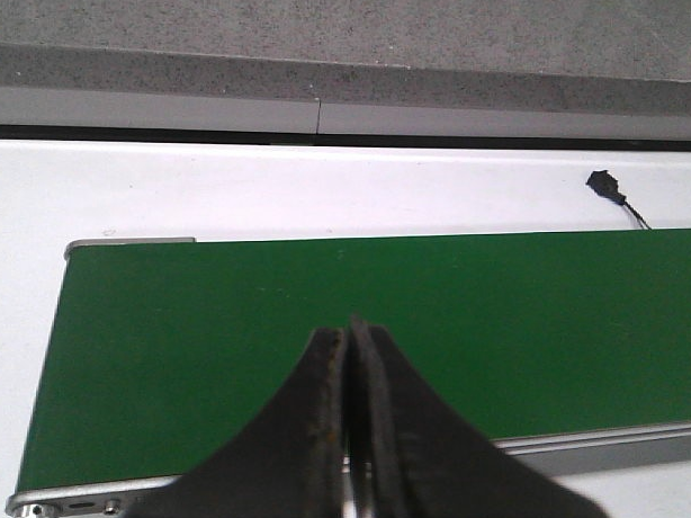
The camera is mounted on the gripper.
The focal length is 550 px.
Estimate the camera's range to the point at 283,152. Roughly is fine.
roughly 54 centimetres
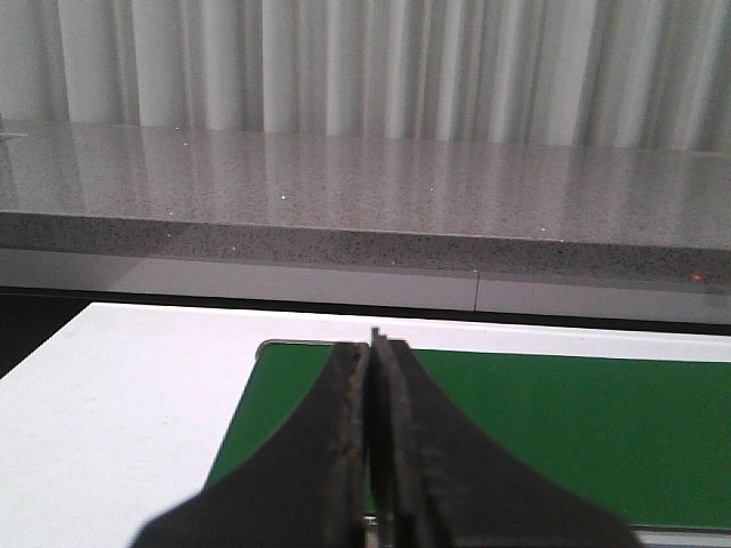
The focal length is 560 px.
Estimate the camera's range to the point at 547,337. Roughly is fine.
roughly 57 centimetres
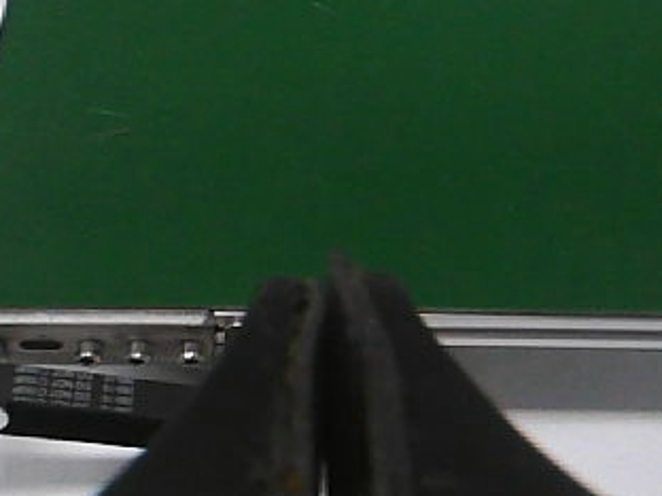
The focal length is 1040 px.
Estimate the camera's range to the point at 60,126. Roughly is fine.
roughly 33 centimetres
